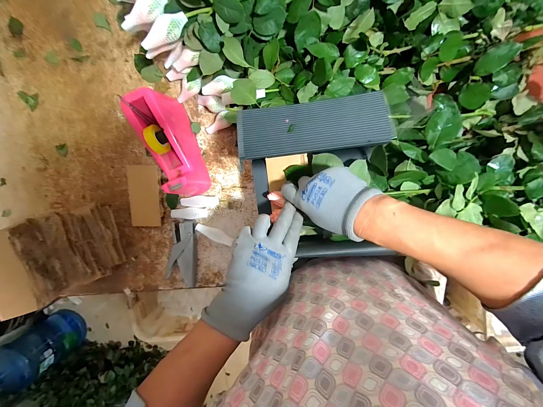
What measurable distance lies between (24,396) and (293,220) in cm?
174.8

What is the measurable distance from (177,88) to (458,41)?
51.8 cm

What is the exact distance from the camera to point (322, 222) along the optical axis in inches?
12.36

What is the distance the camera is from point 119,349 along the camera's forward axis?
1.42m

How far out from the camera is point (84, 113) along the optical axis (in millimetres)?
517

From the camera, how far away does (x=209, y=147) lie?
50.5cm

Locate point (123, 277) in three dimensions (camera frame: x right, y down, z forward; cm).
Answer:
(-36.0, 18.1, 56.1)

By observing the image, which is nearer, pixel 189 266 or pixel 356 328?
pixel 356 328

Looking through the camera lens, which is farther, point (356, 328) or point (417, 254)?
point (417, 254)

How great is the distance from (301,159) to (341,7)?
0.829ft

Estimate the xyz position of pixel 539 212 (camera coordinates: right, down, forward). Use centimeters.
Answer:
(43.1, 1.4, 37.1)

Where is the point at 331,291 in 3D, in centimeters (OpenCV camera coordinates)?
(7.4, 10.8, 28.3)

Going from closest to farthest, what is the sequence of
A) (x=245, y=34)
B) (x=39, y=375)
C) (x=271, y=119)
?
(x=271, y=119) → (x=245, y=34) → (x=39, y=375)

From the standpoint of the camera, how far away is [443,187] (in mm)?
373

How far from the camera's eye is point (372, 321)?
0.747 ft

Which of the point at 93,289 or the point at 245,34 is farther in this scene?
the point at 93,289

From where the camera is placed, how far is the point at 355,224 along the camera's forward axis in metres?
0.29

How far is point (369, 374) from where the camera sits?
0.589ft

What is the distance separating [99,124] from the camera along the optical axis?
0.52 meters

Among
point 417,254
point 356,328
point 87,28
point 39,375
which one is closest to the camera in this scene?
point 356,328

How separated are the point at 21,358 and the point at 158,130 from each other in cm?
151.9

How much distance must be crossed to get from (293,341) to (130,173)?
0.49 metres

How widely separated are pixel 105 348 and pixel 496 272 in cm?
194.5
